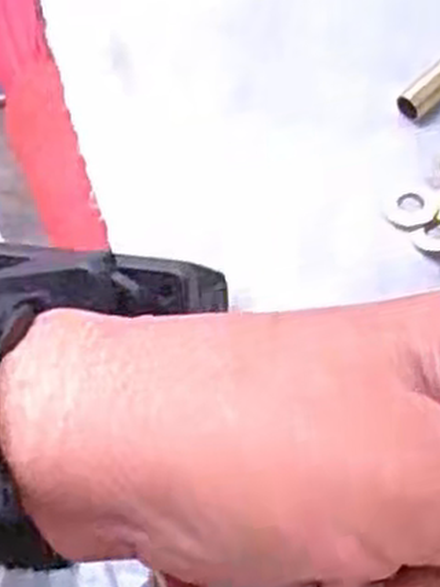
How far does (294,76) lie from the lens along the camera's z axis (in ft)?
1.09

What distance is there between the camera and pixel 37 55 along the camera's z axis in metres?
0.34

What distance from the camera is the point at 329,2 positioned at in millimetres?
348

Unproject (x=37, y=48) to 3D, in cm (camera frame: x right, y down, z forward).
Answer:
(-6.3, -8.5, 34.0)

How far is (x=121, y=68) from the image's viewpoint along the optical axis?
326mm

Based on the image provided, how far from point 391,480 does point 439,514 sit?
0.01 meters

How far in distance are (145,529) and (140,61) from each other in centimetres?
18.4

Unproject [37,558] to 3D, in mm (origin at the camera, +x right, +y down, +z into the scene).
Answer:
(-42, 61, 227)

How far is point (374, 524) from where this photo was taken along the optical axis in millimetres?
173

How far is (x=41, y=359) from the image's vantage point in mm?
200

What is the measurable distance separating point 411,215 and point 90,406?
13.7 centimetres

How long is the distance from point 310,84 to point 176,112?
0.156ft

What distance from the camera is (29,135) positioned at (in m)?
0.33

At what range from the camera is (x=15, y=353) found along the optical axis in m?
0.20

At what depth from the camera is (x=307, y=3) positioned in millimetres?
348

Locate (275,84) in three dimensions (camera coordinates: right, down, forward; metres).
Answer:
(0.019, -0.071, 0.331)
